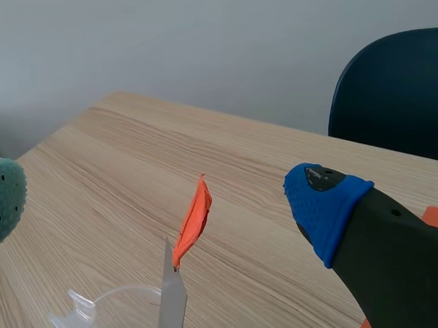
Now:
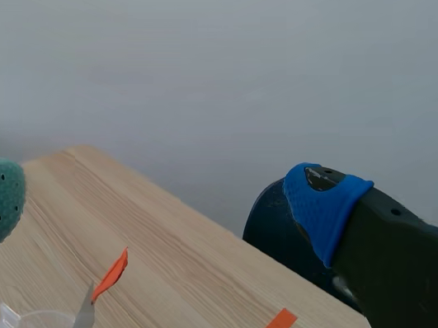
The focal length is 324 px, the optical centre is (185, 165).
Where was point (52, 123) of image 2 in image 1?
[75, 85]
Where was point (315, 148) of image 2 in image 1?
[381, 12]
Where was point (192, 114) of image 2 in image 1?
[220, 22]
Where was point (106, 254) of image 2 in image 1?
[175, 200]
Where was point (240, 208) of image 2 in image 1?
[303, 113]
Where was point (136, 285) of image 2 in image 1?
[221, 226]
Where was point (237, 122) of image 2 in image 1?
[276, 12]
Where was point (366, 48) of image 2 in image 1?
out of view
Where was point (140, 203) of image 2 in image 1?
[195, 134]
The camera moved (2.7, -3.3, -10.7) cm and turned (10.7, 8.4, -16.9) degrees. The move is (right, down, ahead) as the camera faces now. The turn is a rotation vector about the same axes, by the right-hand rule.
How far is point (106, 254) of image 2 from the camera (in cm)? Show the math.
Same point in image 1: (175, 200)
Lens distortion: small
Without the rotation = (175, 200) rotated by (-10.7, -8.4, 16.9) degrees = (107, 252)
Disparity in y = 252 - 254 = -2 px, too small to triangulate
Estimated depth ≈ 51.2 cm
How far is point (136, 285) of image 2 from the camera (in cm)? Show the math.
Same point in image 1: (221, 226)
Lens distortion: small
Without the rotation = (221, 226) rotated by (-10.7, -8.4, 16.9) degrees = (145, 292)
Disparity in x = 145 - 136 = 9 px, too small to triangulate
Estimated depth ≈ 45.7 cm
